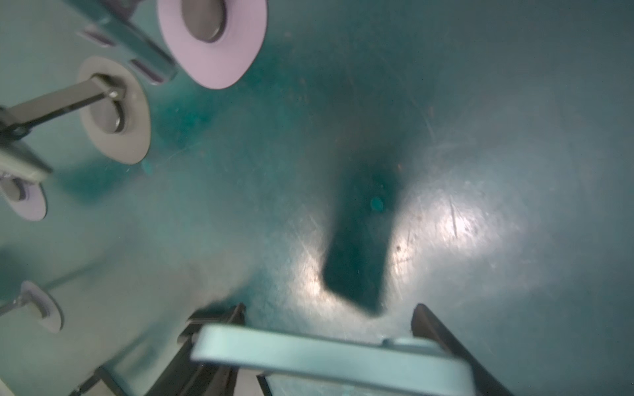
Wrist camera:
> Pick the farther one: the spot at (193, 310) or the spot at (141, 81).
Probably the spot at (193, 310).
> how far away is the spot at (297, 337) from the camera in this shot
62 millimetres.
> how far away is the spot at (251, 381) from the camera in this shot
Around 249 millimetres.
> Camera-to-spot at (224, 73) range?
That's 165 millimetres.
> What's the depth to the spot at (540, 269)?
141 millimetres or so.
